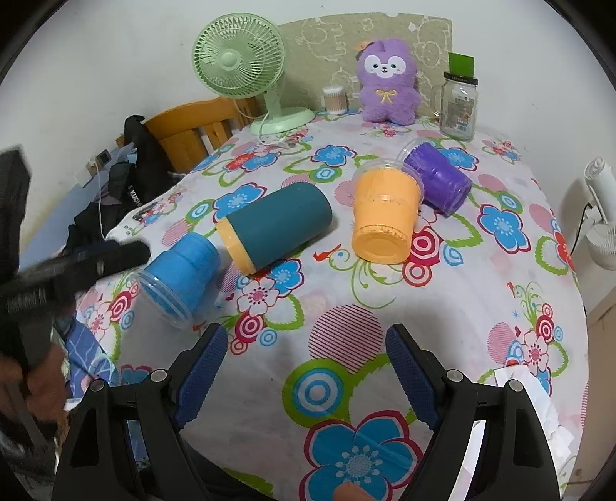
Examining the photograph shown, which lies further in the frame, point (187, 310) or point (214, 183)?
point (214, 183)

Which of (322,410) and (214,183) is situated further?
(214,183)

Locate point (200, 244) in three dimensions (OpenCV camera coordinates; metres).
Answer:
(-0.103, -0.019, 0.212)

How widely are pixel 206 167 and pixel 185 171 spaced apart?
2.014 feet

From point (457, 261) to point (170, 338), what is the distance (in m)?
0.303

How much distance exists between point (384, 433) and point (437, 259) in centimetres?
16.4

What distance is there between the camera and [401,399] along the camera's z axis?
142 millimetres

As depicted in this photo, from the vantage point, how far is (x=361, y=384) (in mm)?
156

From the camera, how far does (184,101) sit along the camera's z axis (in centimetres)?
64.8

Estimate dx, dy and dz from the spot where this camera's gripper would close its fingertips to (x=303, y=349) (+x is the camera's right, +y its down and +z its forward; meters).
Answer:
(-0.004, 0.032, 0.054)

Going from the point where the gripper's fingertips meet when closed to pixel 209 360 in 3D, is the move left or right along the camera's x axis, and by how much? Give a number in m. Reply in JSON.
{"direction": "left", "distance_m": 0.044}

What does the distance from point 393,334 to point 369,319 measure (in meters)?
0.082

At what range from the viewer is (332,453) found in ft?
0.417

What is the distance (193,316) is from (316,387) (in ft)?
0.470

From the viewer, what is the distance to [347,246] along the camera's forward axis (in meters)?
0.240

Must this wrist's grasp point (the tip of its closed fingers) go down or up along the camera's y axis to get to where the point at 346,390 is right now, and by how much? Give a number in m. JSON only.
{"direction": "down", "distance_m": 0.057}

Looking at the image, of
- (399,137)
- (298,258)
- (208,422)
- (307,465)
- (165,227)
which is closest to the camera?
(307,465)

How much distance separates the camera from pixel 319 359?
17.5 cm

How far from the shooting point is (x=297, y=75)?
0.498 meters

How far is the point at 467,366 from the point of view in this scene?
0.142 metres

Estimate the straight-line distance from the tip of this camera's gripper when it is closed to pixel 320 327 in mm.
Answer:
66

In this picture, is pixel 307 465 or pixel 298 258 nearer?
pixel 307 465

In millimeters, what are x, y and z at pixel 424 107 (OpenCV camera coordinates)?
(293, -389, 442)

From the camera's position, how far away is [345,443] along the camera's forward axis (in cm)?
13.0

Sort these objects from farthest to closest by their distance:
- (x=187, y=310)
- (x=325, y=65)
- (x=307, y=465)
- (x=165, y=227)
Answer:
(x=325, y=65), (x=165, y=227), (x=187, y=310), (x=307, y=465)

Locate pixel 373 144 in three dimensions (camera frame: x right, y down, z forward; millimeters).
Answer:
(121, -216, 379)

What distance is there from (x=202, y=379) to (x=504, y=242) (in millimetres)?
303
